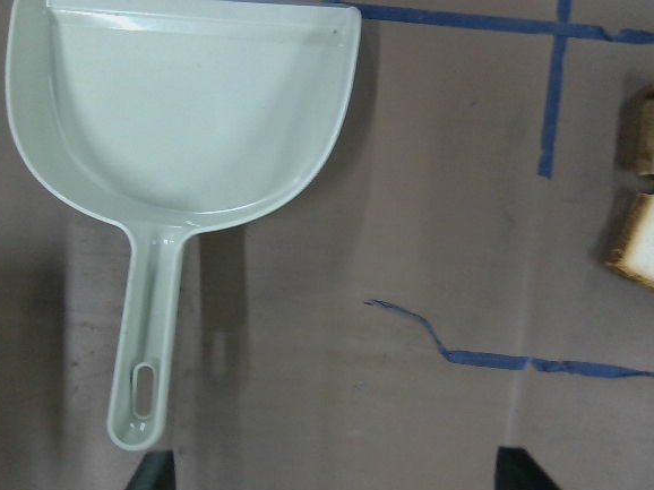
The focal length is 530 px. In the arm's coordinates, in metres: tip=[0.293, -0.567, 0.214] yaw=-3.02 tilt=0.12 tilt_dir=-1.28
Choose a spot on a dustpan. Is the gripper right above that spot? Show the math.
Dustpan: at (174, 119)
Where the gripper would land: (318, 351)
Error right in the image ≈ -0.099 m
Error up in the image ≈ 0.171 m
Image right, in the arm's axes = (cos(yaw), sin(yaw)) = (cos(-3.02), sin(-3.02)) = (-0.993, -0.121)
Image up, in the arm's axes = (-sin(yaw), cos(yaw)) = (0.121, -0.993)
Move = error right · image right + error up · image up = -0.099 · (-0.993, -0.121) + 0.171 · (0.121, -0.993) = (0.119, -0.158) m
New position = tip + move = (0.293, -0.567) + (0.119, -0.158) = (0.412, -0.725) m
Distance to move = √(0.119² + (-0.158)²) = 0.198 m
Lined up (within 0.02 m)? 0.198 ≥ 0.02, so no
